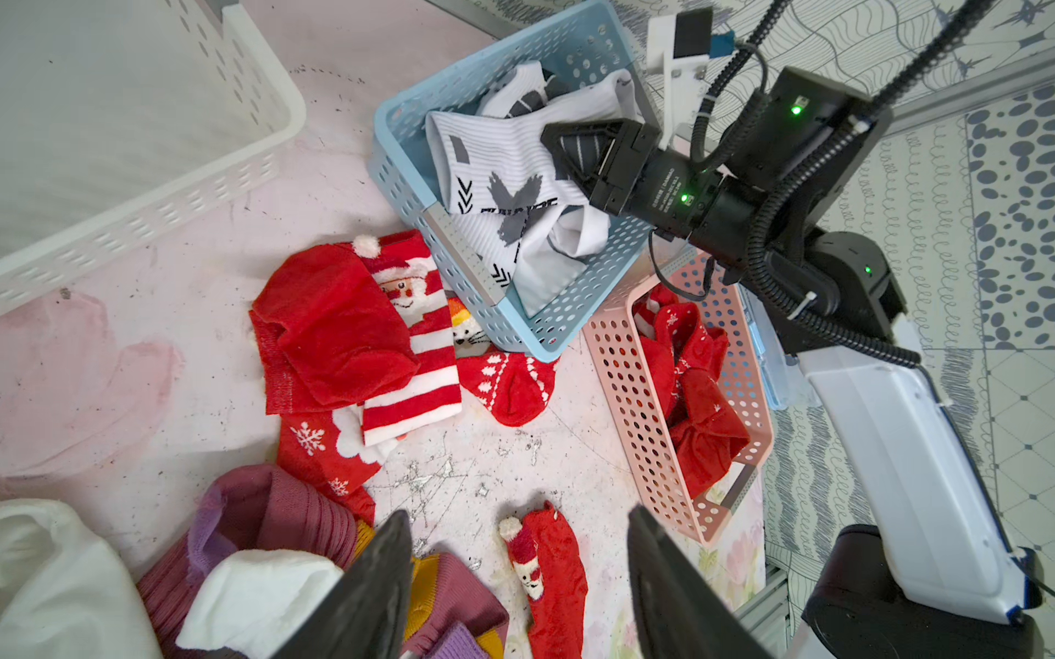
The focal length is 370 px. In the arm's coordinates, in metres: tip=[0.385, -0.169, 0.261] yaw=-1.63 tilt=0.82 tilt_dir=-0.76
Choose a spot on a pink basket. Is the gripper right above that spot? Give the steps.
Pink basket: pixel (687, 511)
Spot straight below the gripper: (351, 426)
Gap right in the picture ≈ 0.338 m
Gap up in the picture ≈ -0.109 m
Picture right, in the arm's axes = (cos(yaw), sin(yaw)) = (cos(-1.63), sin(-1.63)) = (-0.059, -0.998)
Picture up, in the arm's axes = (-sin(yaw), cos(yaw)) = (0.998, -0.059)
Move = gap right × picture right + gap up × picture up = 0.338 × (-0.059, -0.998) + (-0.109) × (0.998, -0.059) = (-0.129, -0.331) m
New position = tip + move = (0.385, -0.169) + (-0.129, -0.331) = (0.256, -0.500) m
Distance to move = √((-0.129)² + (-0.331)²) = 0.355 m
Lined up (within 0.02 m)? 0.355 ≥ 0.02, so no
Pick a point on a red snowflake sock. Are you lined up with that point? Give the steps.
Red snowflake sock: pixel (540, 541)
Spot straight below the gripper: (351, 426)
Gap right in the picture ≈ 0.185 m
Gap up in the picture ≈ -0.123 m
Picture right, in the arm's axes = (cos(yaw), sin(yaw)) = (cos(-1.63), sin(-1.63)) = (-0.059, -0.998)
Picture up, in the arm's axes = (-sin(yaw), cos(yaw)) = (0.998, -0.059)
Move = gap right × picture right + gap up × picture up = 0.185 × (-0.059, -0.998) + (-0.123) × (0.998, -0.059) = (-0.134, -0.177) m
New position = tip + move = (0.385, -0.169) + (-0.134, -0.177) = (0.251, -0.346) m
Distance to move = √((-0.134)² + (-0.177)²) = 0.222 m
Lined up (within 0.02 m)? 0.222 ≥ 0.02, so no
